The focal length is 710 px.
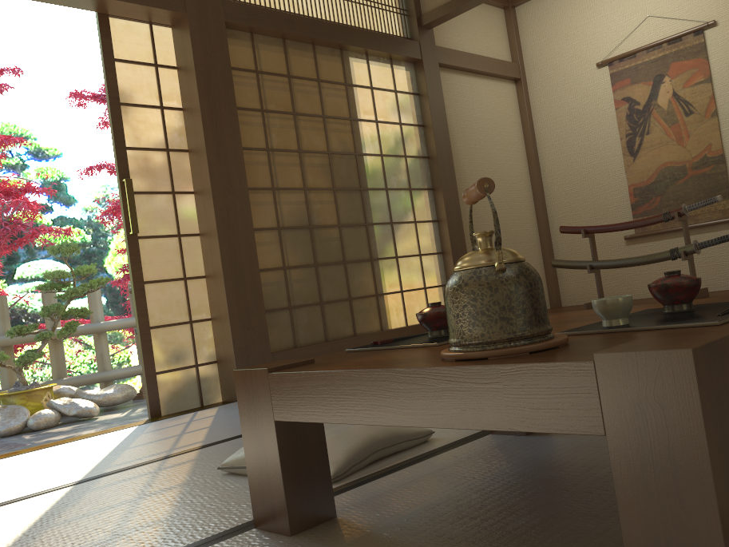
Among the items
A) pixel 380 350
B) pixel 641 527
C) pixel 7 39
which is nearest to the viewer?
pixel 641 527

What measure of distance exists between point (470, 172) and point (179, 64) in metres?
2.61

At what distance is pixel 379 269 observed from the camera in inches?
196

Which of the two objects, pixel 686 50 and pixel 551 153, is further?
pixel 551 153

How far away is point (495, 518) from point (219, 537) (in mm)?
589

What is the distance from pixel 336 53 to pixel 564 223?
2.62 m

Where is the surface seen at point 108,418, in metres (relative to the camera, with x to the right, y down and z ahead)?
(-1.79, 1.01, 4.95)

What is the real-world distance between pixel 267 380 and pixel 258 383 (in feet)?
0.12

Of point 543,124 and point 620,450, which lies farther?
point 543,124

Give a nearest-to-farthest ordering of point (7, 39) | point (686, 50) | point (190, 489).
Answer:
point (190, 489)
point (686, 50)
point (7, 39)

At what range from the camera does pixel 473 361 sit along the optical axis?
114 cm

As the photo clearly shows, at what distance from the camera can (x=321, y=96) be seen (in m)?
4.80

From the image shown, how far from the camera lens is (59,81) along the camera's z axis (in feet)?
32.2

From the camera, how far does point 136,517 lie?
179cm

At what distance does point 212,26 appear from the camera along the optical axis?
415 cm

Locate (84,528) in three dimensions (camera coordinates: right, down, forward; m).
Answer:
(-0.70, 0.63, 1.76)

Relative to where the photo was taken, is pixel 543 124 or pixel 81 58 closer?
pixel 543 124

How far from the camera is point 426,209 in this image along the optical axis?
5.41 meters

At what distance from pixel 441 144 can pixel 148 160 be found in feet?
7.84

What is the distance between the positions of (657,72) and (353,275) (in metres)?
2.98

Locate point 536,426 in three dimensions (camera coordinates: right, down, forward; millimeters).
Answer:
(245, 219, 1014)

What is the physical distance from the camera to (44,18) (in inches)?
386

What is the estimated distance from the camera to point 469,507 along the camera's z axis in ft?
4.88
